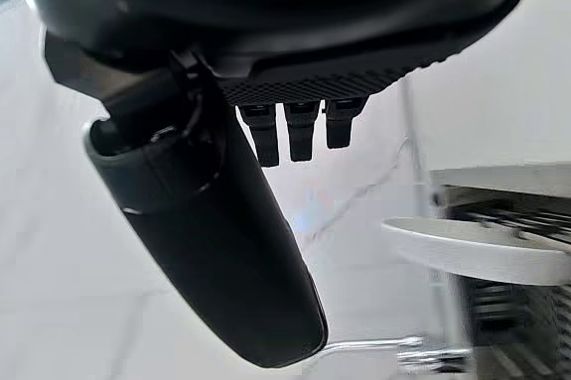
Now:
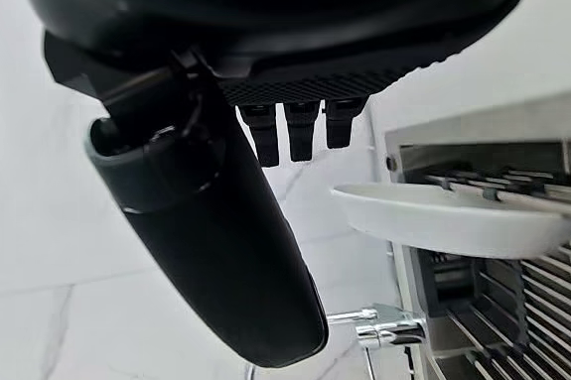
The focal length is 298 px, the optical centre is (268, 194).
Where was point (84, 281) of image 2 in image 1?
[156, 290]
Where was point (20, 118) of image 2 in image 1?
hidden
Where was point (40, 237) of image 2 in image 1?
[123, 250]
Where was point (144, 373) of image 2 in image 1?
out of view
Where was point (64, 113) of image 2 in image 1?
hidden
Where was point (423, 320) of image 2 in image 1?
[467, 350]
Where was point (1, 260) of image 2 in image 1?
[91, 267]
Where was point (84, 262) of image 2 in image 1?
[157, 273]
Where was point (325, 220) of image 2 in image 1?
[371, 250]
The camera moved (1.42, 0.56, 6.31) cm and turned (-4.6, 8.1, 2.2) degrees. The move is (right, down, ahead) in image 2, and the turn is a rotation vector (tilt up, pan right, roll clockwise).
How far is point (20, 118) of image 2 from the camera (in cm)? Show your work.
In image 1: hidden, so can't triangulate
Depth by eye ≈ 51.4 cm
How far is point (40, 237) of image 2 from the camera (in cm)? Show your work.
In image 1: (123, 250)
Lens distortion: small
Corrected for the turn = (123, 250) rotated by (4.6, -8.1, -2.2) degrees = (71, 236)
Disparity in x = 71 − 40 = 31 px
Pixels from centre = 71 − 268 = -197 px
Depth = (focal length × move right − pixels from centre × move ahead) / disparity = (298 × 1.42 − (-197) × 6.31) / 31 = (423.16 − (-1243.07)) / 31 = 1666.23 / 31 = 53.7 cm
